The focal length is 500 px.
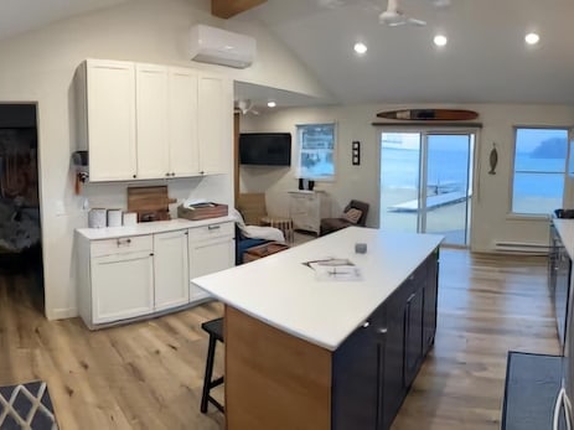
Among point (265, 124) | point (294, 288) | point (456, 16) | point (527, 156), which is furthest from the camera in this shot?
point (265, 124)

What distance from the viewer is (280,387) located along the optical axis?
7.24ft

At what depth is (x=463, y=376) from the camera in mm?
3590

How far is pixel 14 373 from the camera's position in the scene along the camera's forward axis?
3444mm

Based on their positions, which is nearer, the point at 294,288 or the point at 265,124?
the point at 294,288

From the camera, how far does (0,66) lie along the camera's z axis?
13.4ft

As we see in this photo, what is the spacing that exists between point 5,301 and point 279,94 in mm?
4348

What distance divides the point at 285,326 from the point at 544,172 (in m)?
6.92

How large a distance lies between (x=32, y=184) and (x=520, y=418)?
20.1ft

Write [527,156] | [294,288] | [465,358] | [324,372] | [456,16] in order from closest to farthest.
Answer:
[324,372] < [294,288] < [465,358] < [456,16] < [527,156]

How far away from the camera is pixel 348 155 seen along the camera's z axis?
8657 millimetres

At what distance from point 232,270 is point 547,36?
4.73 m

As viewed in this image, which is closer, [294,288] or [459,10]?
[294,288]

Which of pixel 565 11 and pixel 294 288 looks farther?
pixel 565 11

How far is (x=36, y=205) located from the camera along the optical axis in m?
6.48

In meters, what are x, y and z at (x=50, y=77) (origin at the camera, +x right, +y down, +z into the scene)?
(-2.07, -1.20, 4.29)

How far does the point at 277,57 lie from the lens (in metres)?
6.45

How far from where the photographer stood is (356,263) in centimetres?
312

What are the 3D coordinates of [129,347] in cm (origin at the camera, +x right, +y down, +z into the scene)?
(-126, 106, 394)

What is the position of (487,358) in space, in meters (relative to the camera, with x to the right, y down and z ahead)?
(1.54, 1.10, 3.89)

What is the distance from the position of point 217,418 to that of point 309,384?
1.10 m

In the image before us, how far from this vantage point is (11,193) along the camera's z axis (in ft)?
21.3

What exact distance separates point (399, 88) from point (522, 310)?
383 centimetres
